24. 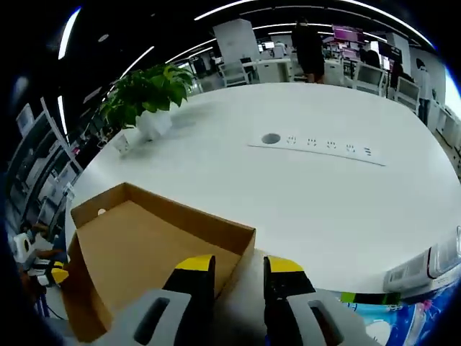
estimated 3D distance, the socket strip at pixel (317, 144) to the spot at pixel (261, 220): 20.9 cm
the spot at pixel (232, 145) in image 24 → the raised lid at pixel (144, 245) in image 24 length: 28.0 cm
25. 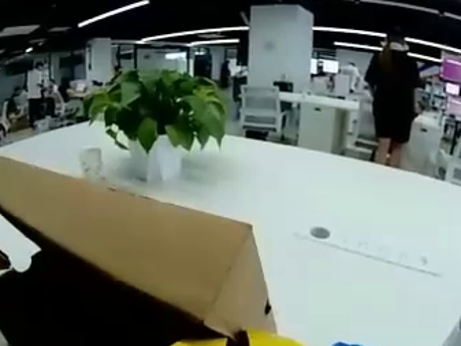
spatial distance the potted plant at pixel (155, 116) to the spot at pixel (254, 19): 548.0 cm
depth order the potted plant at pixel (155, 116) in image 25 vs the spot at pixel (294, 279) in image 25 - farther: the potted plant at pixel (155, 116) in image 25
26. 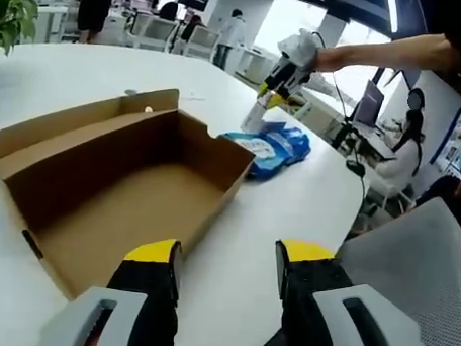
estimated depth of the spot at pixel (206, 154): 34.4 cm
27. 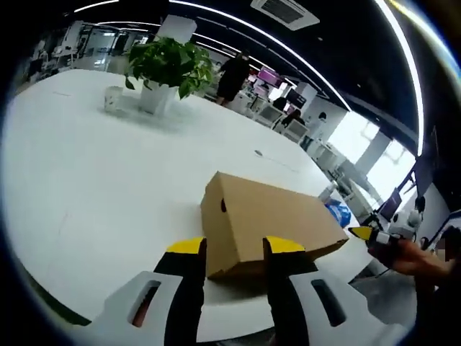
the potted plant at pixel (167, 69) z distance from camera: 35.2 cm
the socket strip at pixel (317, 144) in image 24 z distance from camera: 28.7 cm
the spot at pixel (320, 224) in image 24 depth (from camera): 18.1 cm
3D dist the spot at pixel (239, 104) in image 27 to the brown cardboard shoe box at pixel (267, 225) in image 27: 316.8 cm
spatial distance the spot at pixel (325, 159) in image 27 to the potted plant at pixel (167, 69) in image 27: 487.3 cm
